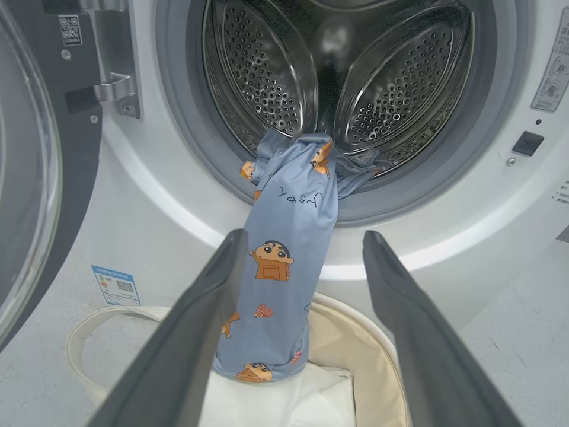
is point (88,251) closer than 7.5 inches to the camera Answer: nope
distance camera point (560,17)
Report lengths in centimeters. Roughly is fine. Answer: 19 centimeters or so.
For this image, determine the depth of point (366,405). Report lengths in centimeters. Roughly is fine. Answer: Estimated at 40 centimeters.
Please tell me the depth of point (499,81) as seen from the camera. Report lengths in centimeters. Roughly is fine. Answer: The depth is 23 centimeters.
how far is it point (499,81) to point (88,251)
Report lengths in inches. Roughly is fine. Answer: That's roughly 22 inches.
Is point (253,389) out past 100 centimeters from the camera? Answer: nope
